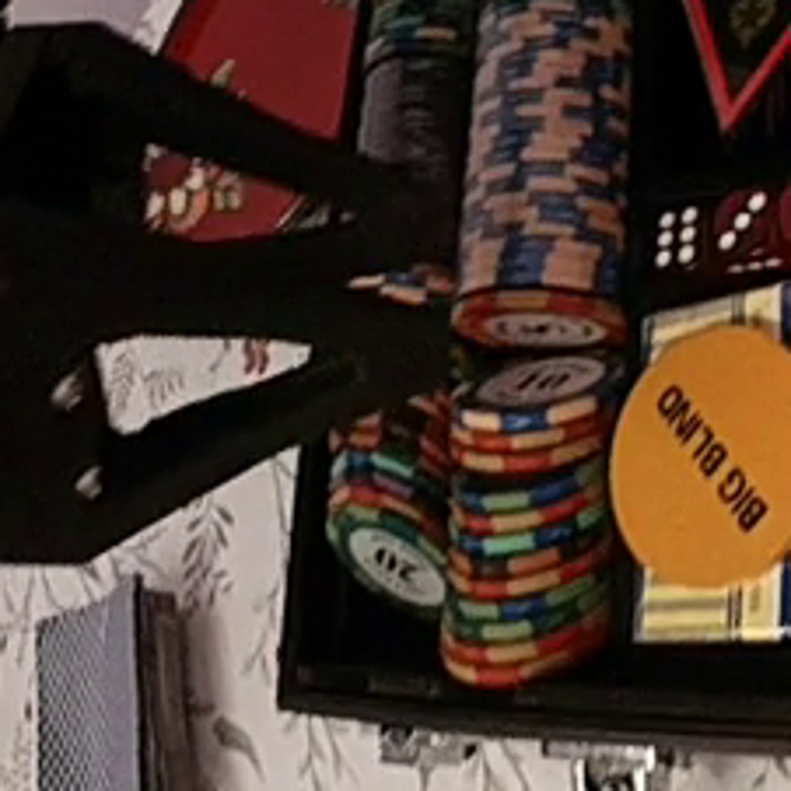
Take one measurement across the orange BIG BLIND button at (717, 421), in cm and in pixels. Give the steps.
True span ≈ 4.8 cm
Edges: (717, 327), (717, 586)
Span in pixels = 586 - 327 = 259 px
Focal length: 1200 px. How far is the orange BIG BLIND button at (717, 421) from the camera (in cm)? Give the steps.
Distance from the camera = focal length × true span / span in pixels = 1200 × 4.8 / 259 = 22.2 cm
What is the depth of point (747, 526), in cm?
20.5
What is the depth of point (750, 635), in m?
0.203
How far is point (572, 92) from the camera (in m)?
0.253
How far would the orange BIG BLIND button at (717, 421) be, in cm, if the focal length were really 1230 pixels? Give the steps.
Distance from the camera = focal length × true span / span in pixels = 1230 × 4.8 / 259 = 22.8 cm
